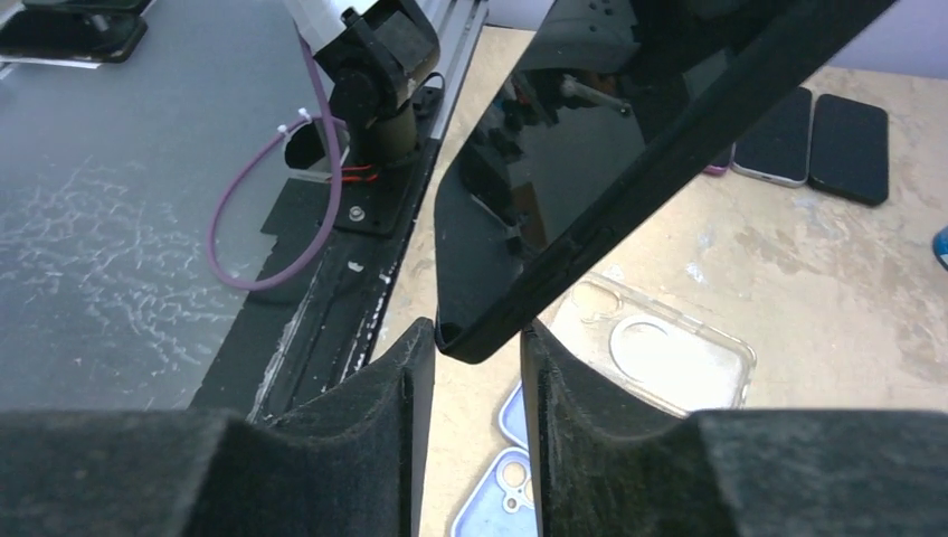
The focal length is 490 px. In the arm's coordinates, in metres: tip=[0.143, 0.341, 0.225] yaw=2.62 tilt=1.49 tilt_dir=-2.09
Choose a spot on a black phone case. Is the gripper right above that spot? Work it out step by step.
Black phone case: at (785, 58)
Going straight down, the gripper lands at: (477, 325)
Error right in the picture ≈ 0.047 m
Error up in the picture ≈ -0.005 m, ignoring height (the point only appears above the landing spot because of the viewpoint)
Picture right, in the arm's axes = (cos(yaw), sin(yaw)) = (cos(2.62), sin(2.62)) = (-0.867, 0.498)
Picture up, in the arm's axes = (-sin(yaw), cos(yaw)) = (-0.498, -0.867)
Move = error right * picture right + error up * picture up = 0.047 * (-0.867, 0.498) + (-0.005) * (-0.498, -0.867) = (-0.038, 0.028) m
New position = tip + move = (0.143, 0.341) + (-0.038, 0.028) = (0.105, 0.369) m
Distance to move = sqrt((-0.038)^2 + 0.028^2) = 0.047 m
Lined up (within 0.02 m)? 0.047 >= 0.02, so no
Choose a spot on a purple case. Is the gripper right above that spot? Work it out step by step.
Purple case: at (499, 514)
Going straight down, the gripper lands at: (477, 325)
Error right in the picture ≈ 0.011 m
Error up in the picture ≈ -0.025 m
Picture right, in the arm's axes = (cos(yaw), sin(yaw)) = (cos(2.62), sin(2.62)) = (-0.867, 0.498)
Picture up, in the arm's axes = (-sin(yaw), cos(yaw)) = (-0.498, -0.867)
Move = error right * picture right + error up * picture up = 0.011 * (-0.867, 0.498) + (-0.025) * (-0.498, -0.867) = (0.003, 0.027) m
New position = tip + move = (0.143, 0.341) + (0.003, 0.027) = (0.146, 0.368) m
Distance to move = sqrt(0.003^2 + 0.027^2) = 0.027 m
Lined up (within 0.02 m)? 0.027 >= 0.02, so no
